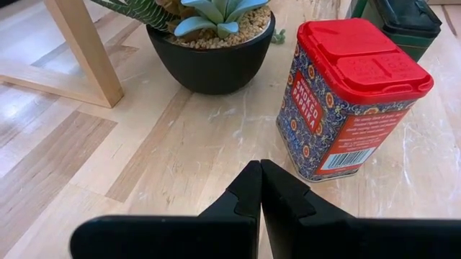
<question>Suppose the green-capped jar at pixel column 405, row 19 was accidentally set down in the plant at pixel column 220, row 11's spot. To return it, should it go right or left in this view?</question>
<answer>right</answer>
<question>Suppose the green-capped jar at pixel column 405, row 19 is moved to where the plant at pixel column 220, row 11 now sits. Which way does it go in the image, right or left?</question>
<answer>left</answer>
